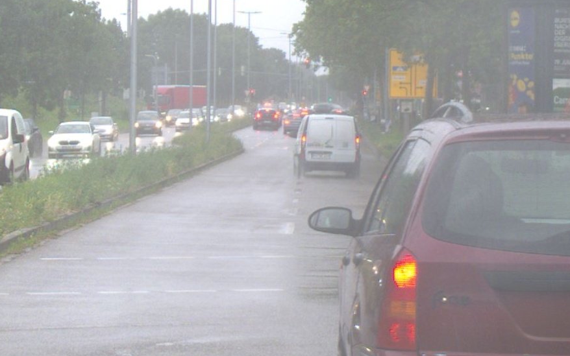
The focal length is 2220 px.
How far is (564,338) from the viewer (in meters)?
7.32

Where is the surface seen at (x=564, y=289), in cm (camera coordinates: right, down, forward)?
(91, 36, 736)

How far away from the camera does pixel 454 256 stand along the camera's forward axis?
7.42m

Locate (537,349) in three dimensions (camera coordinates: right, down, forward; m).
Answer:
(0.82, 0.56, 7.36)

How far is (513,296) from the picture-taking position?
7.35 meters

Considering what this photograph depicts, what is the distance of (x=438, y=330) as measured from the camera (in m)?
7.43

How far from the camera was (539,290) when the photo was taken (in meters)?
7.38

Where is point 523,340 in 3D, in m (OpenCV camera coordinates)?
(0.78, 0.53, 7.35)

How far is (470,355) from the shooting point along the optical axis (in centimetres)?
737

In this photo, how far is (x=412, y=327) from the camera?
7.42 meters

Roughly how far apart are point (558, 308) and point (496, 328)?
0.21 m

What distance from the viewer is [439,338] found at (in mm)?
7417

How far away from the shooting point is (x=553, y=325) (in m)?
7.17
